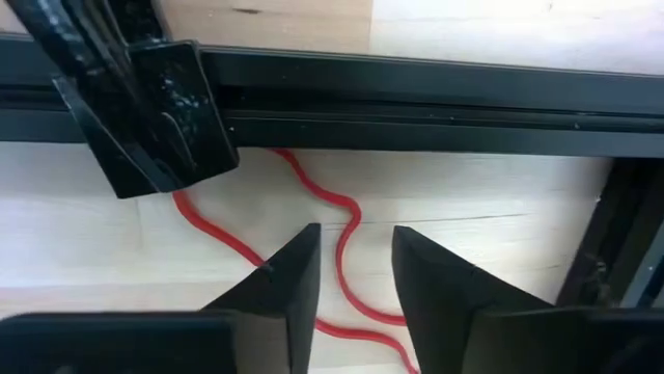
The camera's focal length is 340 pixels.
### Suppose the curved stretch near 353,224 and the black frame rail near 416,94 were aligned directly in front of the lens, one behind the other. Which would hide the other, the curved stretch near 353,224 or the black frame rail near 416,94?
The black frame rail

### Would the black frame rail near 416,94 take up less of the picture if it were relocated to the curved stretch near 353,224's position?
Yes

